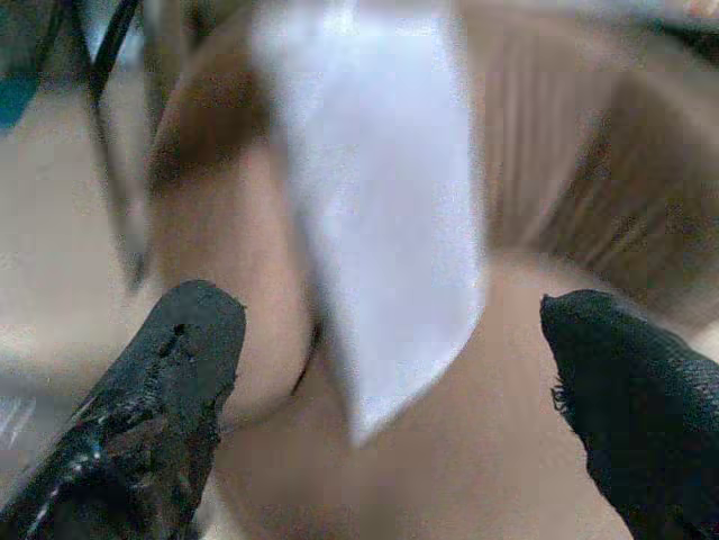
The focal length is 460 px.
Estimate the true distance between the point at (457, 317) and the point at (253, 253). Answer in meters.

0.25 m

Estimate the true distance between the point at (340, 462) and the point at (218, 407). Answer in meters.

0.42 m

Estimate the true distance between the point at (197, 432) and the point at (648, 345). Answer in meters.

0.08 m

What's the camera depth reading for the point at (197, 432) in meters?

0.08 m

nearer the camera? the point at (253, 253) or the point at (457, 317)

The point at (253, 253)

